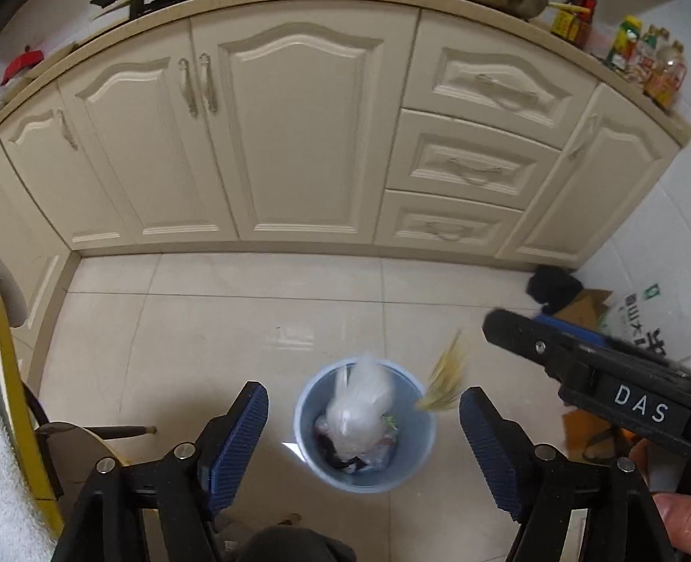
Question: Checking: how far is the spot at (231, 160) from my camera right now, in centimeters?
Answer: 59.8

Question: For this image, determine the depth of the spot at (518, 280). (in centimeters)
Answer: 85.7

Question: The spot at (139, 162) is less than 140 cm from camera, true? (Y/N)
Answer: Y.

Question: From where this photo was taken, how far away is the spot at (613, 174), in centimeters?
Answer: 55.1

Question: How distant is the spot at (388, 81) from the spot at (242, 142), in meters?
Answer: 0.297

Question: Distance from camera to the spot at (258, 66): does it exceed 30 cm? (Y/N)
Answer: Y.

